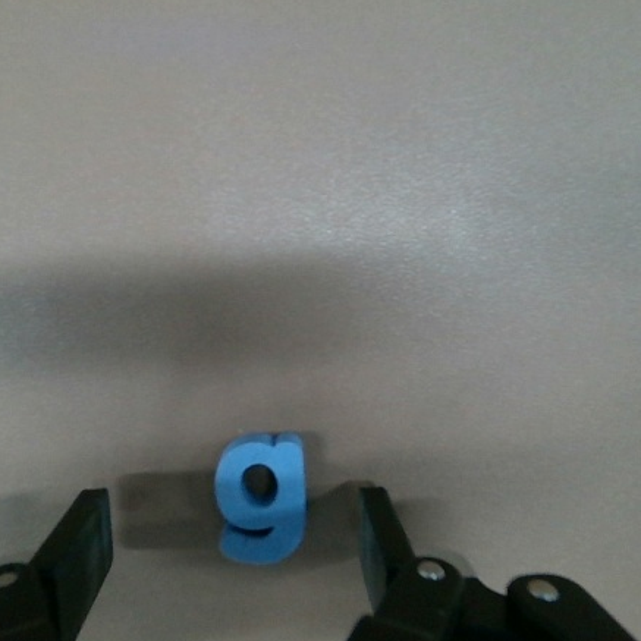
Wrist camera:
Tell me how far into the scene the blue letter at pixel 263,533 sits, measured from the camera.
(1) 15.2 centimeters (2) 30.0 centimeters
1
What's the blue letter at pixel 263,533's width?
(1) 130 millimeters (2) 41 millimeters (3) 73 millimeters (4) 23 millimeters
4
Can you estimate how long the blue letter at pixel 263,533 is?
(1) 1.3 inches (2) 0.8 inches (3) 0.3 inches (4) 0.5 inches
1
